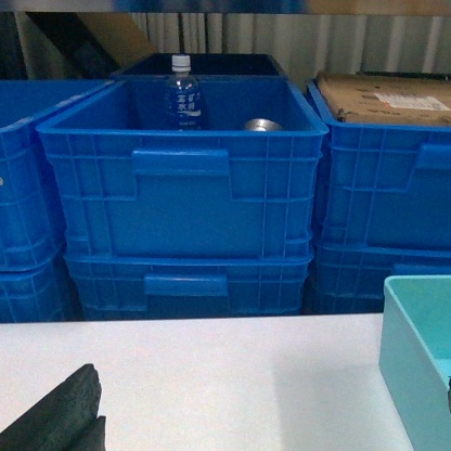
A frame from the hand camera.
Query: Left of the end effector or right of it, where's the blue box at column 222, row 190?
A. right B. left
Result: B.
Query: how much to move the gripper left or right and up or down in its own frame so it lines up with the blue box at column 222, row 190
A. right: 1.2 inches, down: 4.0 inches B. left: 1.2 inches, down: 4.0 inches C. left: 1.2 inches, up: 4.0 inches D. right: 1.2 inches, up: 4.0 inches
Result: B.
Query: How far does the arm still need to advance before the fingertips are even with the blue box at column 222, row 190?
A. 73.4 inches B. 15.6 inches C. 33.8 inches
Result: B.
